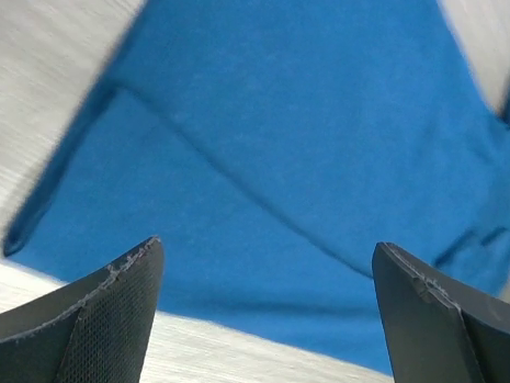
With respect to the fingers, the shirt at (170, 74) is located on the left.
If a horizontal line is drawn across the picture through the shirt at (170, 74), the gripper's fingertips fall below it.
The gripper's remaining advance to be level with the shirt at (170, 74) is 13.1 cm.
